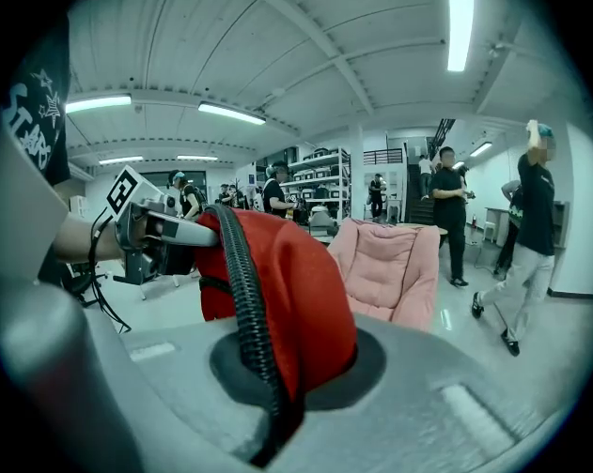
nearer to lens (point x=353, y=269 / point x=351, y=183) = point x=353, y=269
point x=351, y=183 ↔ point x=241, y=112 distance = 8 feet
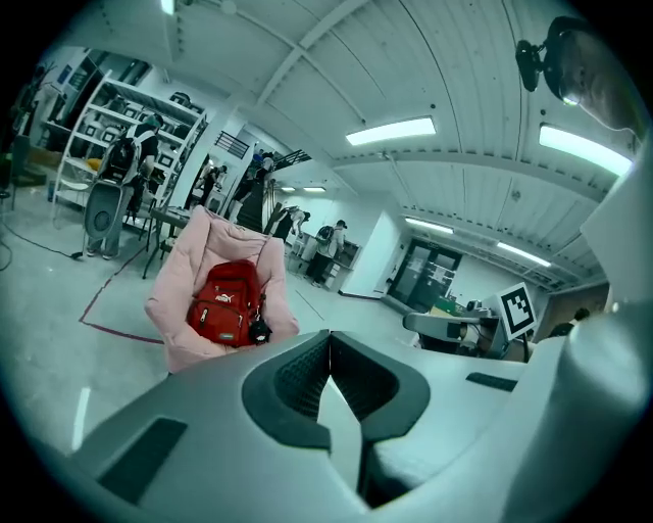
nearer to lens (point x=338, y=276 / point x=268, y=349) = point x=268, y=349
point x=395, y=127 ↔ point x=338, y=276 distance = 10 feet
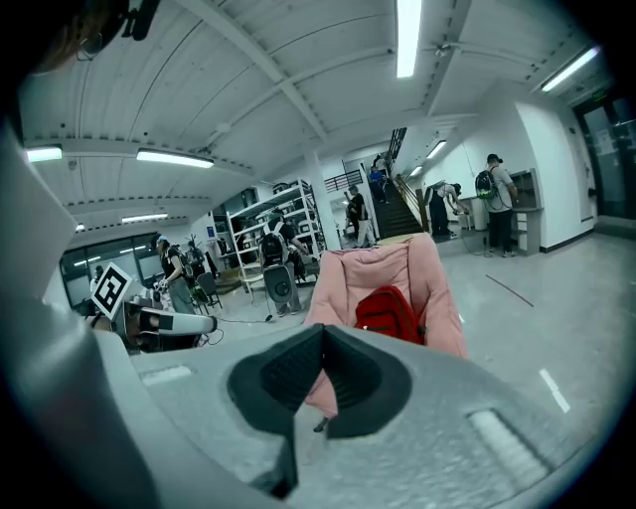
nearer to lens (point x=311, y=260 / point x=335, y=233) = point x=311, y=260
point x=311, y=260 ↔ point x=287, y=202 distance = 4 feet
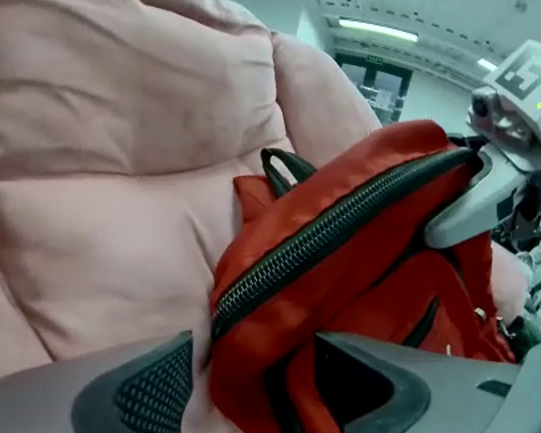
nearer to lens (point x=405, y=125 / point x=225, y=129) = point x=405, y=125
